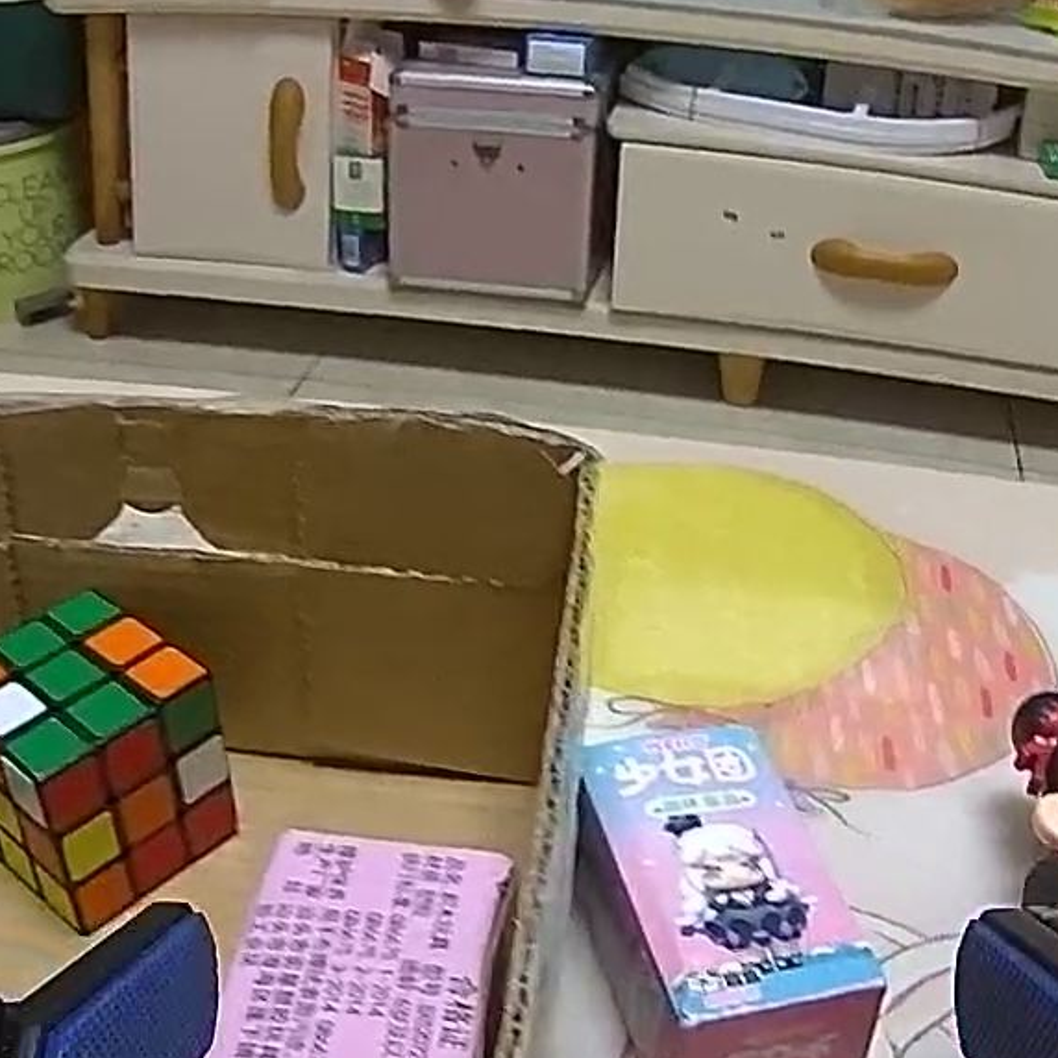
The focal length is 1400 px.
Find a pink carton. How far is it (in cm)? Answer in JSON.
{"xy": [746, 979], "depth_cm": 24.6}
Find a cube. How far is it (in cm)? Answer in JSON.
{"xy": [78, 720], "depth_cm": 26.7}
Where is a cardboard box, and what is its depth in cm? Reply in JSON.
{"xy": [376, 579], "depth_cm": 29.2}
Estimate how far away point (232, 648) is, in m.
0.304
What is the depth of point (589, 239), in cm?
119.8
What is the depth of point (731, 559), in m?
0.409
